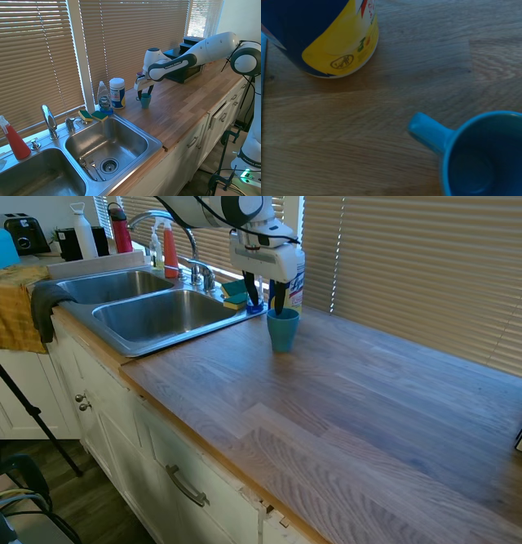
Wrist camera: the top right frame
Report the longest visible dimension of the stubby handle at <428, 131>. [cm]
2.9 cm
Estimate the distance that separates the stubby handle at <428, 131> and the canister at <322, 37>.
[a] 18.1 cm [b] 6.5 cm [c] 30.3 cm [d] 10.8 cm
d
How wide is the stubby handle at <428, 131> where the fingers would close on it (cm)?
1.9 cm
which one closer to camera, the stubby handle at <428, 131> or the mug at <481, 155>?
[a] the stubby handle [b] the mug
a
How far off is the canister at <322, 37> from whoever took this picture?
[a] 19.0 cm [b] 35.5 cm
a
